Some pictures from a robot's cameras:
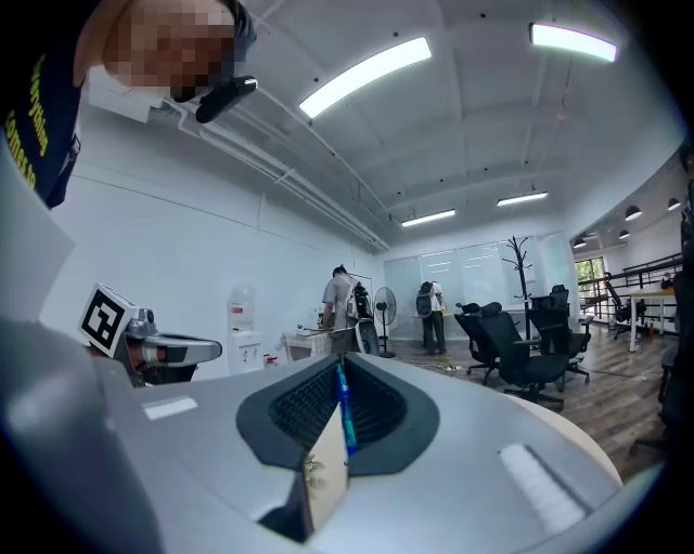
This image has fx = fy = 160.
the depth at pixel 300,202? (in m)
Roughly 2.76 m from the viewpoint.
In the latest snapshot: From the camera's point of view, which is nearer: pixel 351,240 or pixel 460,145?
Pixel 460,145.
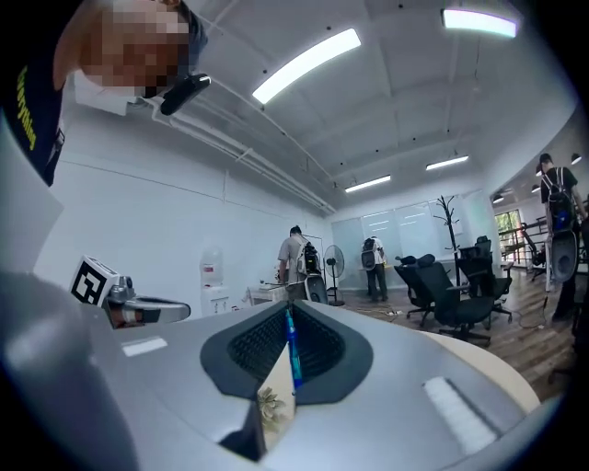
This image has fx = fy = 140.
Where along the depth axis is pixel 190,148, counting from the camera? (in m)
About 1.70 m.
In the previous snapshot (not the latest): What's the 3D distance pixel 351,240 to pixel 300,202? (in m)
Just about 1.66 m.
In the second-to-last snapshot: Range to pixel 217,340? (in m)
1.42 m from the camera.
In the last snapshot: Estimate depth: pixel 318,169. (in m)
It's 3.96 m away.
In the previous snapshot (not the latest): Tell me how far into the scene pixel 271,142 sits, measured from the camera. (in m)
Looks like 2.04 m.
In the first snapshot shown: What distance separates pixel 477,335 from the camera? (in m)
1.61 m from the camera.
